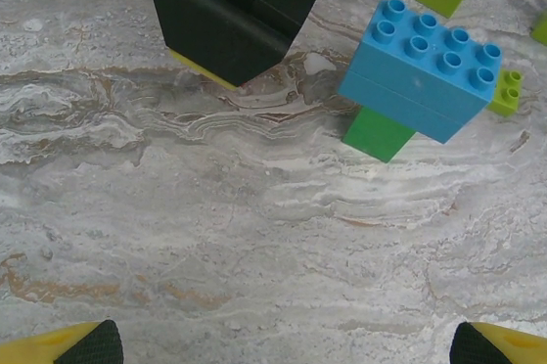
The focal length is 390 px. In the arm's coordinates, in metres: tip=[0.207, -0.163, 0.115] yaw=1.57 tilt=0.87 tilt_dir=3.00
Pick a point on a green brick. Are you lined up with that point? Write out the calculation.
Green brick: pixel (378, 133)
Going straight down, the gripper lands at: (250, 355)
Error right in the picture ≈ 0.067 m
Error up in the picture ≈ 0.117 m
Picture right, in the arm's axes = (cos(yaw), sin(yaw)) = (cos(1.57), sin(1.57)) = (0.001, 1.000)
Picture up, in the arm's axes = (-sin(yaw), cos(yaw)) = (-1.000, 0.001)
Move = error right * picture right + error up * picture up = 0.067 * (0.001, 1.000) + 0.117 * (-1.000, 0.001) = (-0.117, 0.067) m
Target = tip + move = (0.207, -0.163) + (-0.117, 0.067) = (0.090, -0.096) m
Distance to move = sqrt((-0.117)^2 + 0.067^2) = 0.135 m
Lined up (within 0.02 m)? 0.135 >= 0.02, so no
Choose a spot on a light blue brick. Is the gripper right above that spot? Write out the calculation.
Light blue brick: pixel (417, 67)
Going straight down, the gripper lands at: (250, 355)
Error right in the picture ≈ 0.063 m
Error up in the picture ≈ 0.115 m
Picture right, in the arm's axes = (cos(yaw), sin(yaw)) = (cos(1.57), sin(1.57)) = (0.001, 1.000)
Picture up, in the arm's axes = (-sin(yaw), cos(yaw)) = (-1.000, 0.001)
Move = error right * picture right + error up * picture up = 0.063 * (0.001, 1.000) + 0.115 * (-1.000, 0.001) = (-0.115, 0.063) m
Target = tip + move = (0.207, -0.163) + (-0.115, 0.063) = (0.092, -0.100) m
Distance to move = sqrt((-0.115)^2 + 0.063^2) = 0.131 m
Lined up (within 0.02 m)? 0.131 >= 0.02, so no
